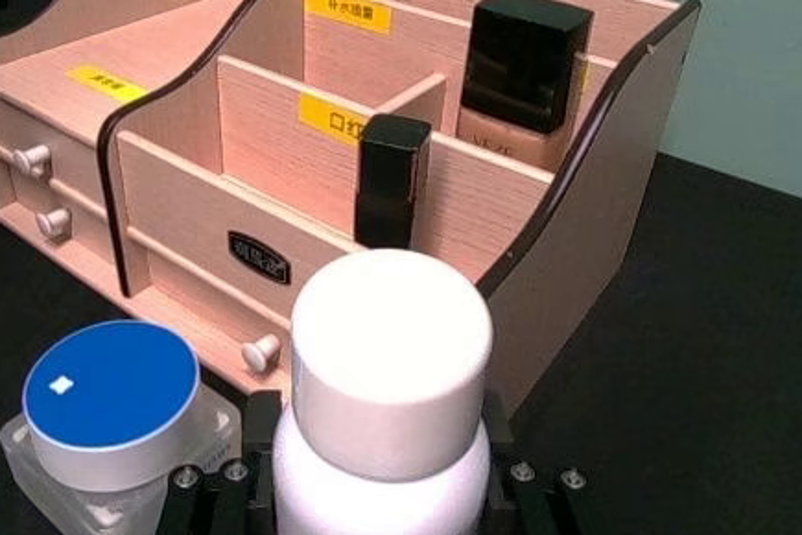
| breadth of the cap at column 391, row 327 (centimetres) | 3 |
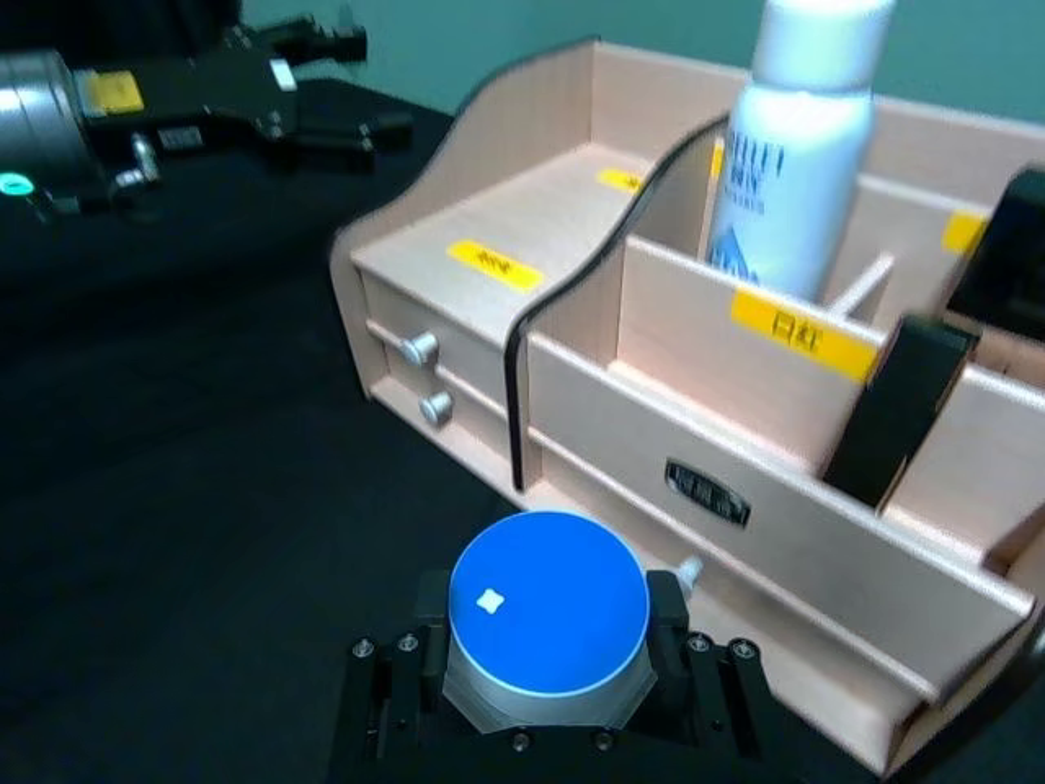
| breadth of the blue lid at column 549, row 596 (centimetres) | 5 |
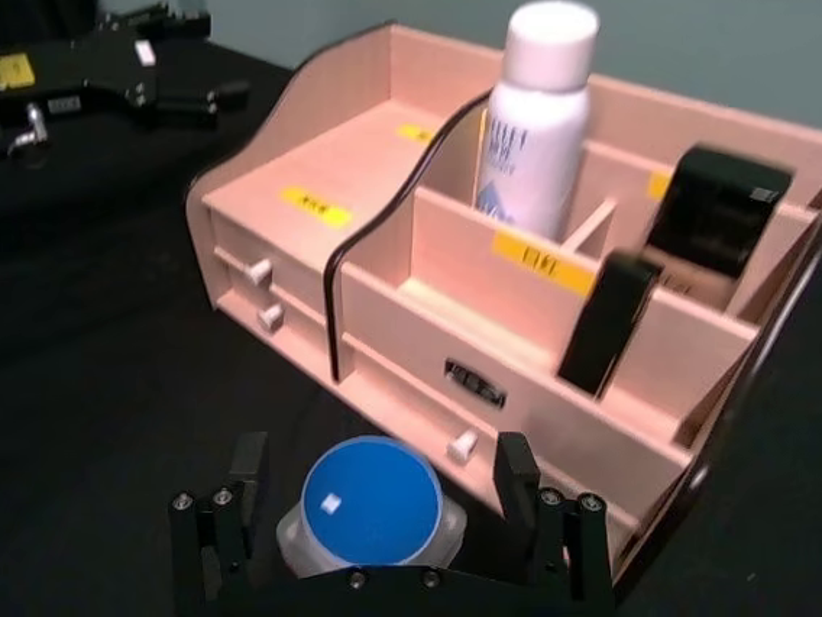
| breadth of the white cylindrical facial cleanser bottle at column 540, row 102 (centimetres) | 4 |
